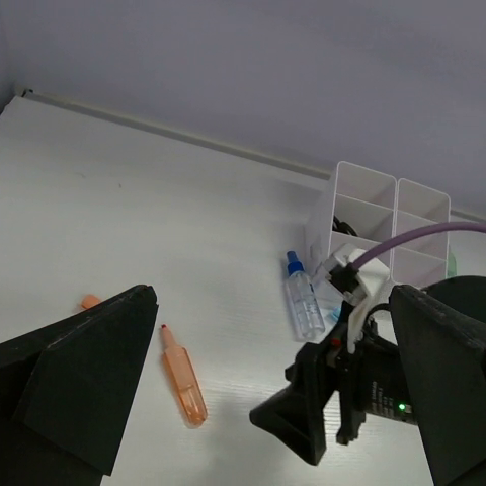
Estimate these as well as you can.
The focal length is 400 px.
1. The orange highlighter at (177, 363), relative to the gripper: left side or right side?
left
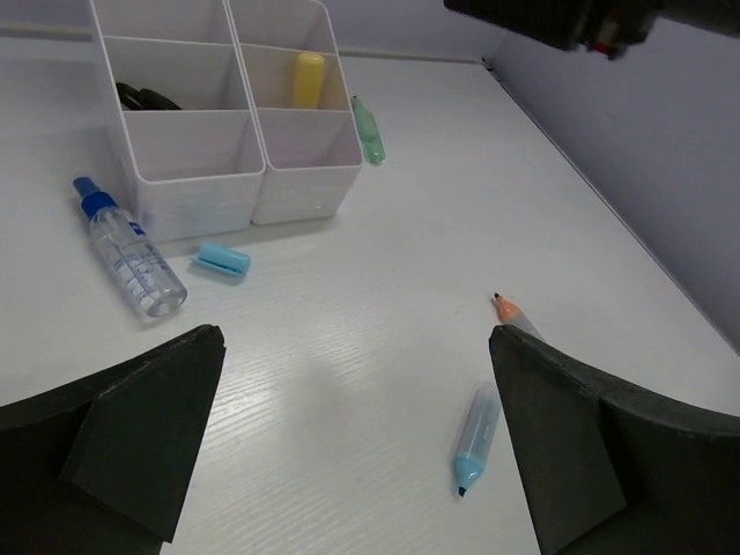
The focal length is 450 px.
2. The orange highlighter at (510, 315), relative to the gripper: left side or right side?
right
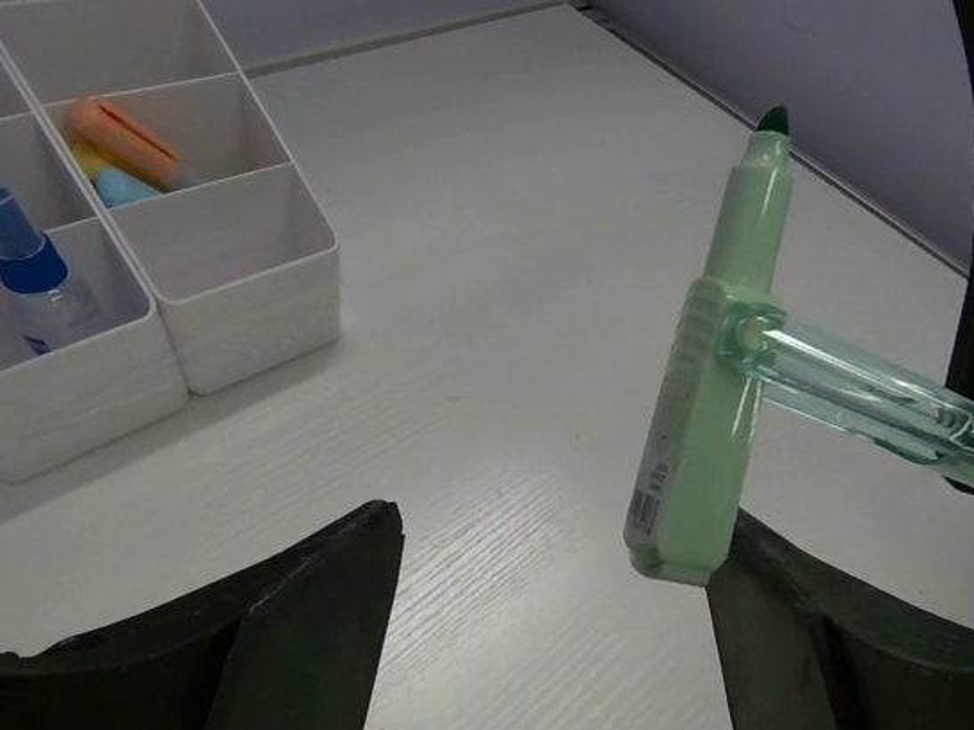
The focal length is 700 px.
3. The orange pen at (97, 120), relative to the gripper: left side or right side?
left
